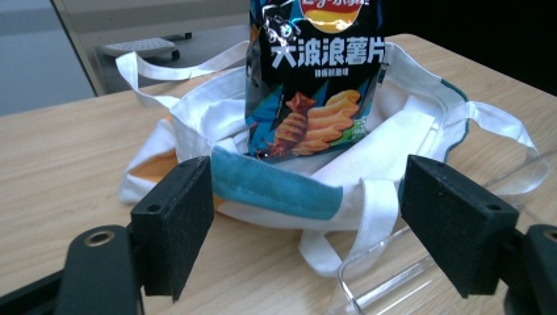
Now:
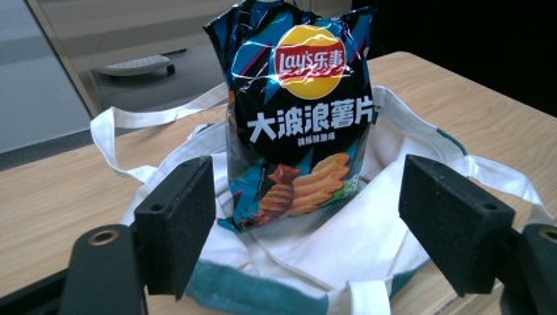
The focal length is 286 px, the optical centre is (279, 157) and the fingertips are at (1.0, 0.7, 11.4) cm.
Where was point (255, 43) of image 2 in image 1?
out of view
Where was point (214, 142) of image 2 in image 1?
[231, 88]
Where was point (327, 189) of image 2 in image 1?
[338, 126]
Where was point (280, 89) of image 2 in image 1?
[302, 19]
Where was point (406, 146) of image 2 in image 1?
[410, 102]
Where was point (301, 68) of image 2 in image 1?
[322, 2]
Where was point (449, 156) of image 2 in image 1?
[452, 105]
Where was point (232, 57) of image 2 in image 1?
out of view
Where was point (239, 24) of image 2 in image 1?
out of view
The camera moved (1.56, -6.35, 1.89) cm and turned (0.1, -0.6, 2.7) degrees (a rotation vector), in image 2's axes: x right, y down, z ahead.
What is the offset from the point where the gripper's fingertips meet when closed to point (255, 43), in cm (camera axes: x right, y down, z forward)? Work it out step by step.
In image 1: out of view, so can't triangulate
Estimated depth: about 21.4 cm
Right of the camera = (x - centre x) * depth / focal length = (255 - 279) * 21.4 / 286 = -1.8 cm
Down from the camera = (y - centre y) * depth / focal length = (43 - 157) * 21.4 / 286 = -8.5 cm
Offset = (right, down, depth) - fingertips = (-1.8, -8.5, 21.4) - (1.0, 0.7, 11.4) = (-2.8, -9.2, 10.0) cm
Would the fingertips close on that exact spot? no
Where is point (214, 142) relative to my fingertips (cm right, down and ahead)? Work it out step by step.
In image 1: (231, 88)
Lens distortion: small
With the camera's turn undone = (231, 88) rotated by (-0.1, 0.6, -2.7) degrees = (231, 91)
Disparity in y = 91 - 142 = -51 px
Pixels from centre = 91 - 157 = -66 px
Depth = (focal length * move down - pixels from centre * move ahead) / disparity = (286 * (-6.35) - (-66) * 1.89) / (-51) = (-1816.1 - (-124.74)) / (-51) = -1691.36 / (-51) = 33.2 cm
Right of the camera = (x - centre x) * depth / focal length = (214 - 279) * 33.2 / 286 = -7.5 cm
Down from the camera = (y - centre y) * depth / focal length = (142 - 157) * 33.2 / 286 = -1.7 cm
Offset = (right, down, depth) - fingertips = (-7.5, -1.7, 33.2) - (1.0, 0.7, 11.4) = (-8.5, -2.4, 21.8) cm
Would the fingertips close on that exact spot? no
